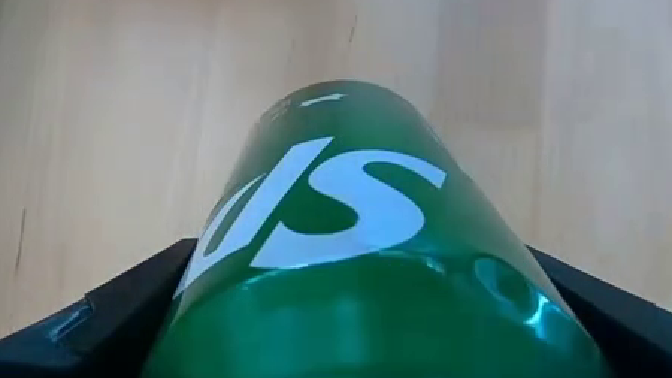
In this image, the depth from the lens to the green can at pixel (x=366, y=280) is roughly 6 cm.
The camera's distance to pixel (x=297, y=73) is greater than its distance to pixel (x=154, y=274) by 12 cm.
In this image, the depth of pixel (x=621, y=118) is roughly 21 cm.
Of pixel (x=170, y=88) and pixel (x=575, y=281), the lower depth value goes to pixel (x=575, y=281).
